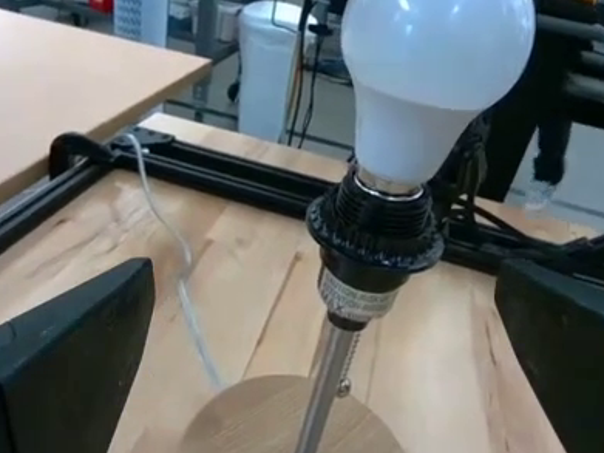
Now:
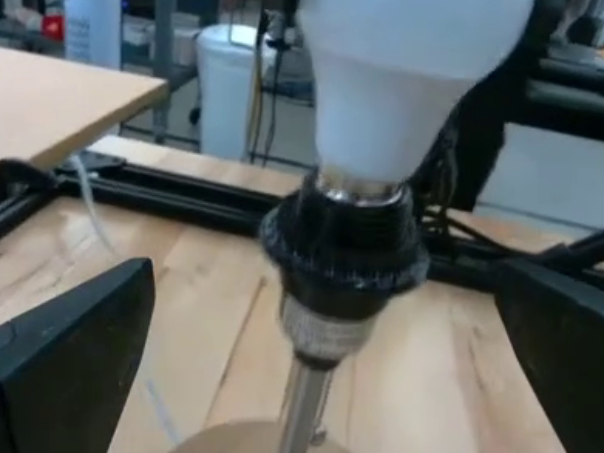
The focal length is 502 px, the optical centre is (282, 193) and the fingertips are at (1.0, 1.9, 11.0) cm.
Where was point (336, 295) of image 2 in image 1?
[366, 269]
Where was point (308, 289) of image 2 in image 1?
[343, 264]
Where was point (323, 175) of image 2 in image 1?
[360, 175]
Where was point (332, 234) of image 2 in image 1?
[365, 221]
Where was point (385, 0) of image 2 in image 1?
[413, 46]
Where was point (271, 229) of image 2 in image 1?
[315, 214]
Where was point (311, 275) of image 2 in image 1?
[346, 253]
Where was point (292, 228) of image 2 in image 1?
[333, 214]
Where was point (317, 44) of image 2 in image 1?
[358, 78]
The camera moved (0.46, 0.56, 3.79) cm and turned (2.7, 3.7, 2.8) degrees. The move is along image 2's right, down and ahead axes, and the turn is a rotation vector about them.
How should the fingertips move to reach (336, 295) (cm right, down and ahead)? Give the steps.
In image 1: (366, 269)
Lens distortion: small
Without the rotation = (366, 269) rotated by (-2.7, -3.7, -2.8) degrees = (338, 289)
Disparity in y = 289 - 295 = -6 px, too small to triangulate
Depth by eye ~ 14.6 cm
Right of the camera = (x - centre x) * depth / focal length = (336 - 282) * 14.6 / 502 = 1.6 cm
Down from the camera = (y - centre y) * depth / focal length = (295 - 193) * 14.6 / 502 = 3.0 cm
From the fingertips = (right, down, depth) - fingertips = (1.6, 3.0, 14.6) - (1.0, 1.9, 11.0) = (0.6, 1.1, 3.6) cm
Would closing now pinch that exact spot? no
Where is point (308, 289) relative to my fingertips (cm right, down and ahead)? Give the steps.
In image 1: (343, 264)
Lens distortion: small
Without the rotation = (343, 264) rotated by (-2.7, -3.7, -2.8) degrees = (315, 286)
Disparity in x = 315 - 308 = 7 px, too small to triangulate
Depth by eye ~ 14.9 cm
Right of the camera = (x - centre x) * depth / focal length = (308 - 282) * 14.9 / 502 = 0.8 cm
Down from the camera = (y - centre y) * depth / focal length = (289 - 193) * 14.9 / 502 = 2.8 cm
From the fingertips = (right, down, depth) - fingertips = (0.8, 2.8, 14.9) - (1.0, 1.9, 11.0) = (-0.2, 0.9, 3.9) cm
Would closing now pinch that exact spot? no
